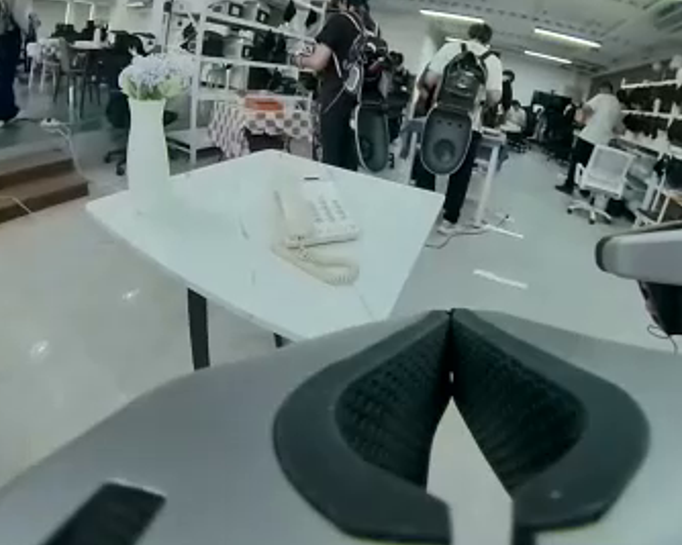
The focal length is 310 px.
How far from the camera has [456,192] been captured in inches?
81.22

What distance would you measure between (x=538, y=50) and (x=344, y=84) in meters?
4.099

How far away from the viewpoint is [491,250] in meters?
2.097

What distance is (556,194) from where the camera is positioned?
10.667 feet

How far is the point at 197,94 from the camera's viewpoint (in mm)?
2579

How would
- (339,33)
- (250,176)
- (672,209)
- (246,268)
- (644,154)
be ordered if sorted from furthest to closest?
(644,154), (672,209), (339,33), (250,176), (246,268)

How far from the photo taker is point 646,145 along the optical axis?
2316 millimetres

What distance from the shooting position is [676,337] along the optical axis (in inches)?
48.16

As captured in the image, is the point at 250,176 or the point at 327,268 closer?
the point at 327,268

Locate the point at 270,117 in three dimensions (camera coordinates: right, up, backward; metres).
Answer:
(-0.628, 1.188, -2.348)

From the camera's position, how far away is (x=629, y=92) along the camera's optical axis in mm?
2630

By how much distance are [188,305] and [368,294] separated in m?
0.573

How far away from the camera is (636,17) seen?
6.150ft

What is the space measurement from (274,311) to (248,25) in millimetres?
3430

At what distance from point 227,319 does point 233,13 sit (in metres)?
2.988

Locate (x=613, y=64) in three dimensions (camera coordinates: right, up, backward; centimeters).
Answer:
(413.6, 307.5, -273.6)

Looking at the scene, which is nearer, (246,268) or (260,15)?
(246,268)

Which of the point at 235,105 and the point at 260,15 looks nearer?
the point at 235,105

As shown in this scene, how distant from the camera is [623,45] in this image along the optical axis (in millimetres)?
2451

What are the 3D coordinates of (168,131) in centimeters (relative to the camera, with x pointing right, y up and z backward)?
(-181.9, 125.7, -291.9)

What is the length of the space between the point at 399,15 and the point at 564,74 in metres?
3.023

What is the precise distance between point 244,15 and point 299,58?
70.70 inches

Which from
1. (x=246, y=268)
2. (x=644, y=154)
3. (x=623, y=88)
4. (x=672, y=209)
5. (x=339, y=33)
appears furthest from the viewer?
(x=623, y=88)
